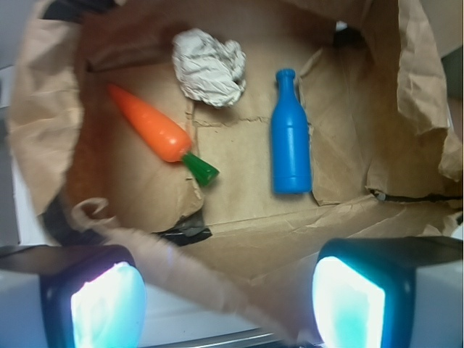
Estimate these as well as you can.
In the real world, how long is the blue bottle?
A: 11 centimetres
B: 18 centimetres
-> A
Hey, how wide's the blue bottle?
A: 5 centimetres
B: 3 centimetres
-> B
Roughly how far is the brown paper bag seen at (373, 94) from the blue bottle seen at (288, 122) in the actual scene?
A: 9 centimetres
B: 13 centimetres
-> A
